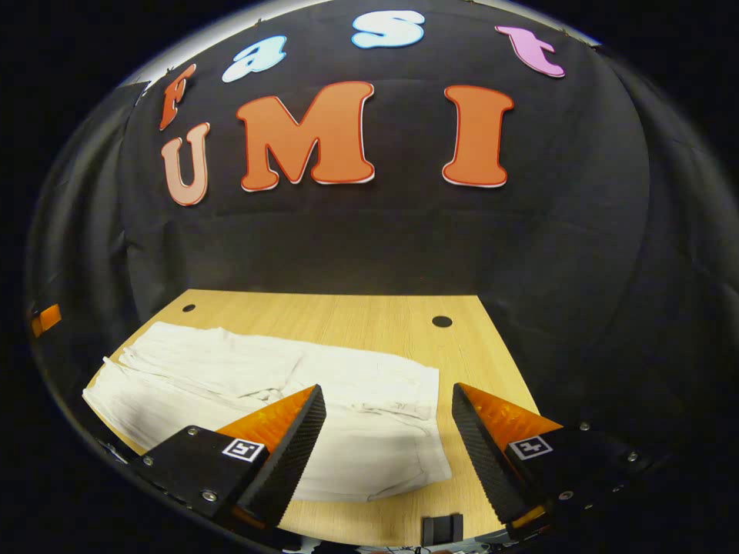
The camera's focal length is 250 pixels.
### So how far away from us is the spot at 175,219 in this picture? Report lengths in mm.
652 mm

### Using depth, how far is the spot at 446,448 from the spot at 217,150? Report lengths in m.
0.927 m

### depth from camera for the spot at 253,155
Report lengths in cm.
54.4 cm

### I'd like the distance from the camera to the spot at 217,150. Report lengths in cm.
54.2 cm

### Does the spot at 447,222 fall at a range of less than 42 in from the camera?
yes

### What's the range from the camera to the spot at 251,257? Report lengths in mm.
707 mm

